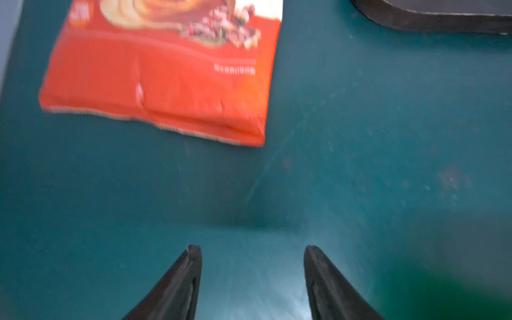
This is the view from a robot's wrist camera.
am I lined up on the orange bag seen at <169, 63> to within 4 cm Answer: No.
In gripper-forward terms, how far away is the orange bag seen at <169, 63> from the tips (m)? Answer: About 0.090 m.
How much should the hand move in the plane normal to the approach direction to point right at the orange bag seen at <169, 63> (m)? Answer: 0.064 m to the left and 0.085 m up.
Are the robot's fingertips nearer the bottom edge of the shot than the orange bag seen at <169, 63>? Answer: Yes.
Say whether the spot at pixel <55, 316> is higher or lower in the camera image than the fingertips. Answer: Lower.
